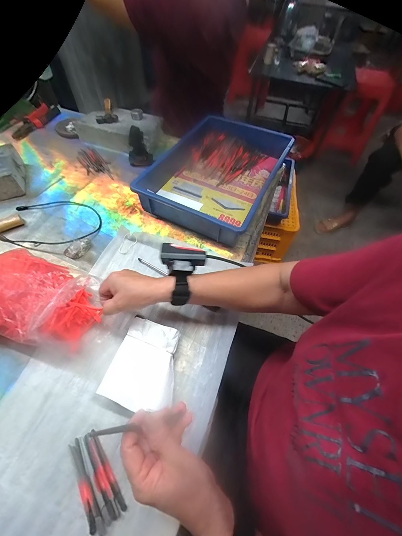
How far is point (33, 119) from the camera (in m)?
0.780
